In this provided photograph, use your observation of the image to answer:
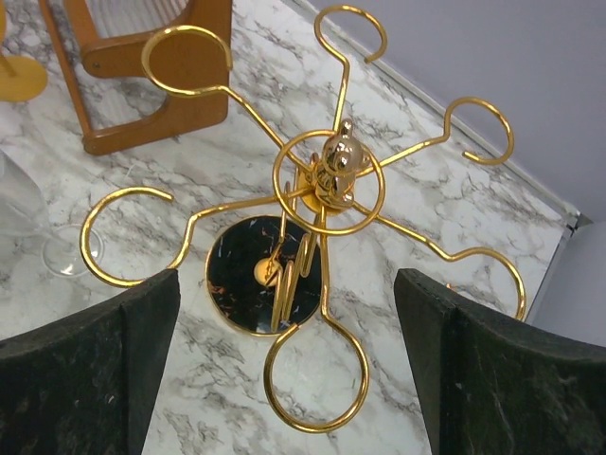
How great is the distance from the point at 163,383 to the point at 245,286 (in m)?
0.142

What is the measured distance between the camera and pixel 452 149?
2.043 feet

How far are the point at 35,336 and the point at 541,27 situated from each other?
61.7 centimetres

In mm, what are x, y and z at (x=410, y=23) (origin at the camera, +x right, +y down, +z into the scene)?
(167, -326, 585)

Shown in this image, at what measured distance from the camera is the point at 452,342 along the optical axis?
3.77 inches

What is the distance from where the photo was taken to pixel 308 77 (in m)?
0.606

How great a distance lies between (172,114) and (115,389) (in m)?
0.440

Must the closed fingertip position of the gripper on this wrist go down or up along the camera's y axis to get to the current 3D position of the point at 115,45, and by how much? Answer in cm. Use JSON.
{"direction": "up", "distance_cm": 19.2}

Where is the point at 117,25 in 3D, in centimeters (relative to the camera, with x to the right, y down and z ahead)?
(-28.4, -31.0, 56.0)

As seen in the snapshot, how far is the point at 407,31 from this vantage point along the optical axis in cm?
59.8

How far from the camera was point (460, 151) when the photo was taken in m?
0.626

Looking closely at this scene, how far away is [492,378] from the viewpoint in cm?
7.6

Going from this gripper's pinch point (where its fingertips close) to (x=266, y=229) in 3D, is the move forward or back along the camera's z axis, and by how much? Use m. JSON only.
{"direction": "forward", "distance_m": 0.336}

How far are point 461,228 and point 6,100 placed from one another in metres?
0.664

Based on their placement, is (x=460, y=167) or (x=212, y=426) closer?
(x=212, y=426)

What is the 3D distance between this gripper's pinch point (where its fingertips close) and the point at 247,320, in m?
0.316

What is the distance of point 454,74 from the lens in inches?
23.76

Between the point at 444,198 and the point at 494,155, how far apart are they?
0.147 m

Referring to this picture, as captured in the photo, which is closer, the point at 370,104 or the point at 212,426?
the point at 212,426

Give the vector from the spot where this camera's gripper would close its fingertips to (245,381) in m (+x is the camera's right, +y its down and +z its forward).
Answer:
(-0.063, 0.162, 0.292)

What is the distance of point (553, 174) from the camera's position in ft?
2.061

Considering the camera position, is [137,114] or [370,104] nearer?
[137,114]

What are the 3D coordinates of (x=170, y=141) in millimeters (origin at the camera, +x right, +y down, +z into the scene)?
(-186, -122, 517)

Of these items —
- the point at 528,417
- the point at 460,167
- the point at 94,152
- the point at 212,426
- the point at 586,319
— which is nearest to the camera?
the point at 528,417

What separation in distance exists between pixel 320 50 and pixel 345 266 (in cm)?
37.4

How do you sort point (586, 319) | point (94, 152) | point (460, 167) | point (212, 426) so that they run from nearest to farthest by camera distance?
point (212, 426) < point (94, 152) < point (586, 319) < point (460, 167)

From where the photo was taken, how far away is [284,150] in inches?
8.57
